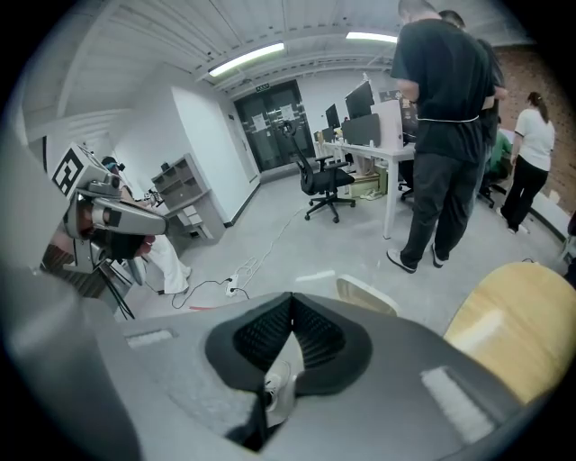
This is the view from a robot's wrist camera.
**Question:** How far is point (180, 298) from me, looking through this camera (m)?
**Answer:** Approx. 1.140 meters.

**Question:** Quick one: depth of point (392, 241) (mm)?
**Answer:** Approx. 1046 millimeters.

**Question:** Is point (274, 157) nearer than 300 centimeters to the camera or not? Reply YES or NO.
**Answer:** NO.

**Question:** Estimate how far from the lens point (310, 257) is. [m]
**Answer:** Approx. 1.196 meters.

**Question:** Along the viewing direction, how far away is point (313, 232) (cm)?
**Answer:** Approx. 147.4 centimeters.

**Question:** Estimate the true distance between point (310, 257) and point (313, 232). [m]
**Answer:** Approx. 0.357 meters.

